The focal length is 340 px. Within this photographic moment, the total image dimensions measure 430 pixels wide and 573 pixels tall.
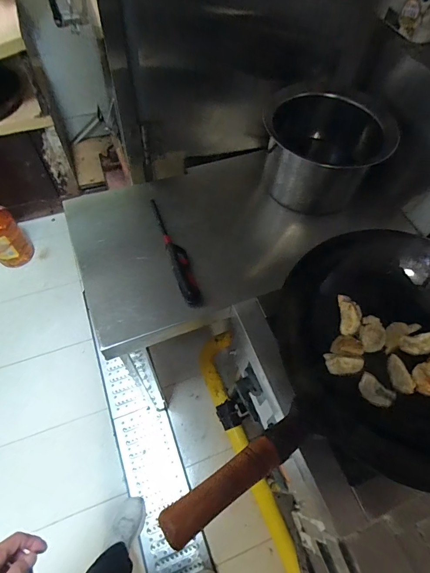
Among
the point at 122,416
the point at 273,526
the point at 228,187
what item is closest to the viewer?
the point at 228,187

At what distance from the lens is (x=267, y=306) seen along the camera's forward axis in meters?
0.656

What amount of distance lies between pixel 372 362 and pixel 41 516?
1166 mm

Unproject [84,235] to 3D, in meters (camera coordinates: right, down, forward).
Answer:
(-0.268, -0.104, 0.706)

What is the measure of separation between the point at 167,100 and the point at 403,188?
0.624 metres

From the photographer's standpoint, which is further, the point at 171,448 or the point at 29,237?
the point at 29,237

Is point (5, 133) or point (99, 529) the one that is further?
point (5, 133)

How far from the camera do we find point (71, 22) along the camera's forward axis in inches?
41.43

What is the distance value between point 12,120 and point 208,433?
1.431 m

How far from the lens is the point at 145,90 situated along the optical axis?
2.297ft

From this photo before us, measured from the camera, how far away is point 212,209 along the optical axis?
0.836 meters

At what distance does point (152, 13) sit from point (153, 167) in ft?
0.985

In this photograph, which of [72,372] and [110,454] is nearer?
[110,454]

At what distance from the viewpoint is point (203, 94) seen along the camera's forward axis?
0.769 meters

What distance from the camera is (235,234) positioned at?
0.884 meters

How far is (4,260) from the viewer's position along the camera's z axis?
148.3 cm

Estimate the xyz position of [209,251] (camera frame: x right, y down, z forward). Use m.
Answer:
(-0.012, -0.086, 0.846)

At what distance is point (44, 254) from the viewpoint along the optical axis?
165.9cm

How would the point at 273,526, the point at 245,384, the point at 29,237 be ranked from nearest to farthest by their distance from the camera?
the point at 245,384 < the point at 273,526 < the point at 29,237

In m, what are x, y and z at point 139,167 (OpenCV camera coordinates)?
(-0.181, -0.286, 0.824)

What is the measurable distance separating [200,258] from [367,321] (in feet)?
1.293

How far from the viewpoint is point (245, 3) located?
71.9 centimetres

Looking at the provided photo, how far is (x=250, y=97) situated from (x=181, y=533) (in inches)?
33.41
